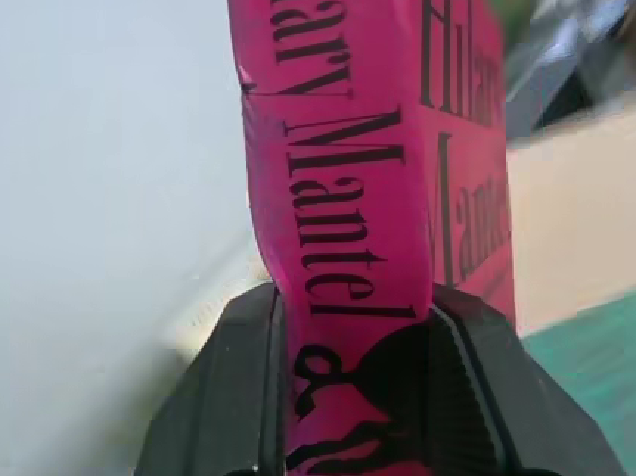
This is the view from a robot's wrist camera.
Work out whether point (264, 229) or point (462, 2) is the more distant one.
Point (462, 2)
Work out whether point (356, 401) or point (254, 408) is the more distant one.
Point (356, 401)
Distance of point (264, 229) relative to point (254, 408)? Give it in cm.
3.0 cm
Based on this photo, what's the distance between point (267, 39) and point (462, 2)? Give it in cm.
5.3 cm
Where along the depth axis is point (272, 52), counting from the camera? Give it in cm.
7.9 cm
